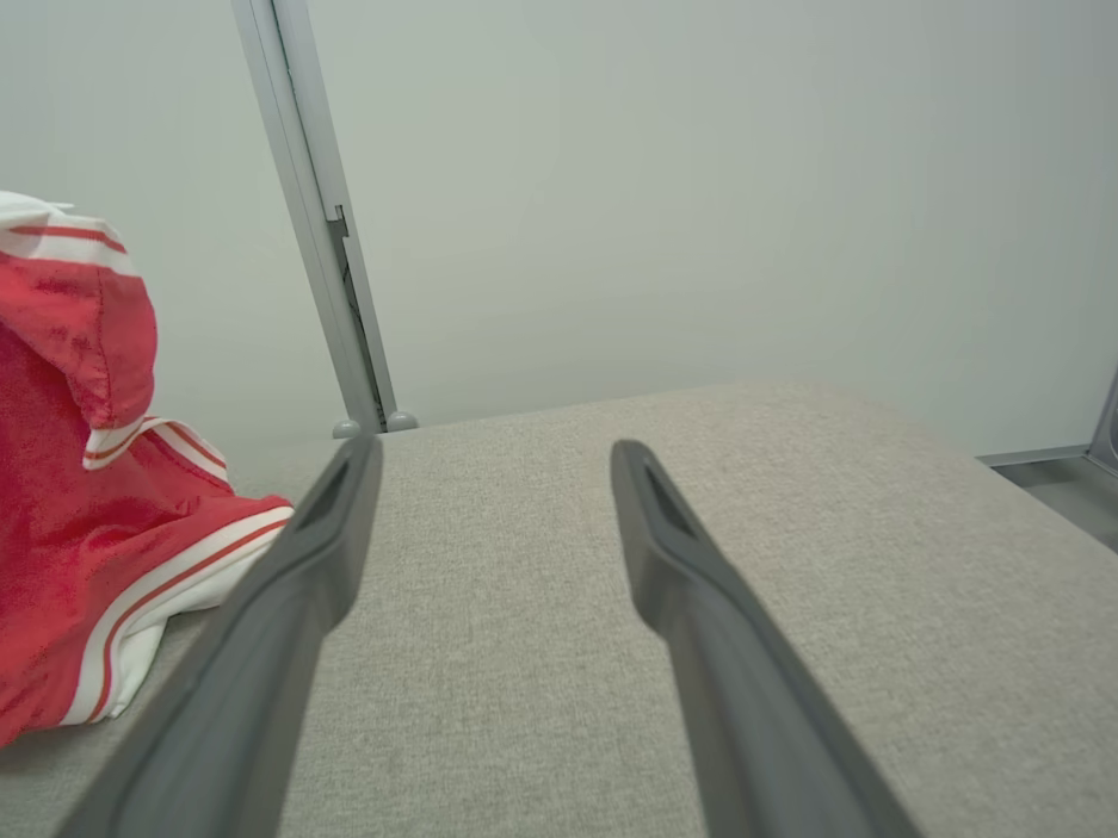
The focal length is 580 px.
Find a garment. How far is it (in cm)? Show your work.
Location: (36, 520)
Edges: (22, 198), (77, 722)
Size in pixels = √((77 - 22)² + (722 - 198)²) = 527 px
True size ≈ 19.9 cm
Distance from the camera = focal length · true size / size in pixels = 580 · 19.9 / 527 = 21.9 cm
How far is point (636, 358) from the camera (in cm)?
71.5
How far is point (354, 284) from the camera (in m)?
0.665
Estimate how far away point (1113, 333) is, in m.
0.712
